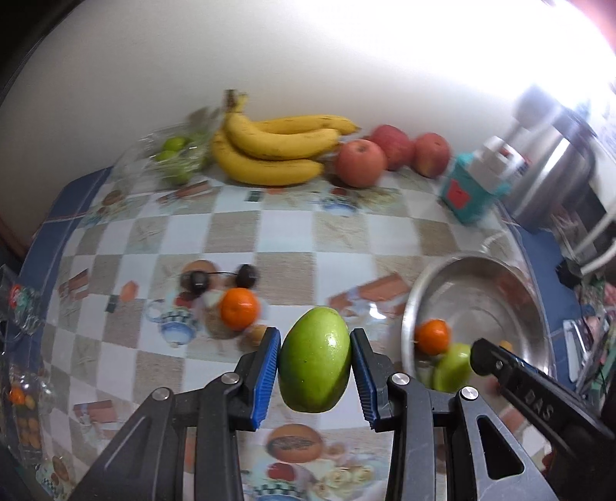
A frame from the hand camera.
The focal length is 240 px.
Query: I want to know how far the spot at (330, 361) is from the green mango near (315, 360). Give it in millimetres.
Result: 7 mm
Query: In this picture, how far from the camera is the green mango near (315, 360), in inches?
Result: 3.8 in
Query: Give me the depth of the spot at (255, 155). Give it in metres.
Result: 0.292 m
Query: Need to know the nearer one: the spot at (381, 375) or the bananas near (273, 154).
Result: the spot at (381, 375)
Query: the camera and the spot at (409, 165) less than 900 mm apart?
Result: yes
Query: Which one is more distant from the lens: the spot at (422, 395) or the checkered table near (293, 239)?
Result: the checkered table near (293, 239)
